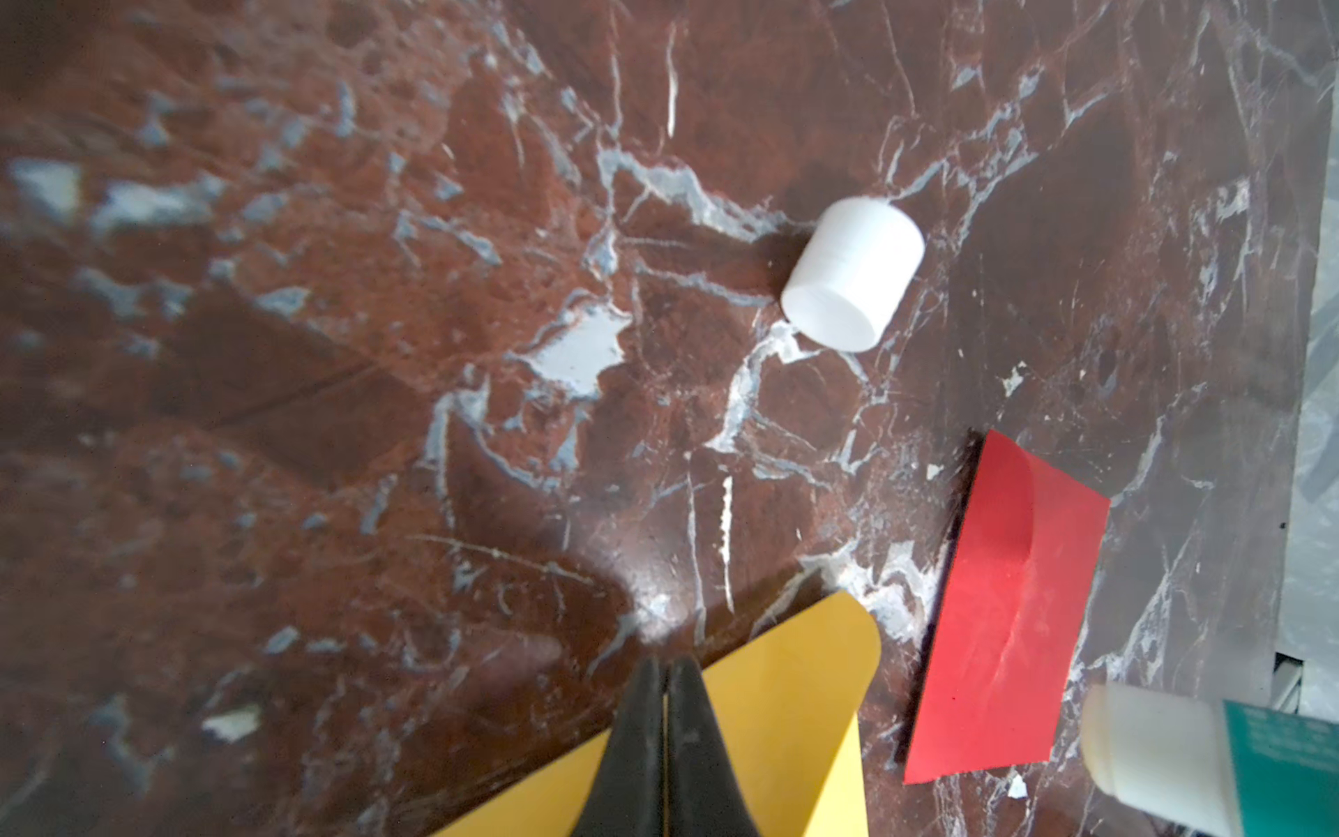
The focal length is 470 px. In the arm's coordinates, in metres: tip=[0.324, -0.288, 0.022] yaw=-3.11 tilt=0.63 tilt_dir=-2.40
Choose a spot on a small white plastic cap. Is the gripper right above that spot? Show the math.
Small white plastic cap: at (852, 276)
Spot straight below the gripper: (643, 655)
Error right in the image ~ 0.037 m
Error up in the image ~ 0.077 m
Image right, in the arm's axes = (cos(yaw), sin(yaw)) = (cos(-3.11), sin(-3.11)) = (-1.000, -0.032)
Image up, in the arm's axes = (-sin(yaw), cos(yaw)) = (0.032, -1.000)
Move = error right * image right + error up * image up = 0.037 * (-1.000, -0.032) + 0.077 * (0.032, -1.000) = (-0.035, -0.078) m
Goal = tip + move = (0.324, -0.288) + (-0.035, -0.078) = (0.289, -0.366) m
Distance to move = sqrt((-0.035)**2 + (-0.078)**2) = 0.085 m
Lined up (within 0.02 m)? 0.085 >= 0.02, so no
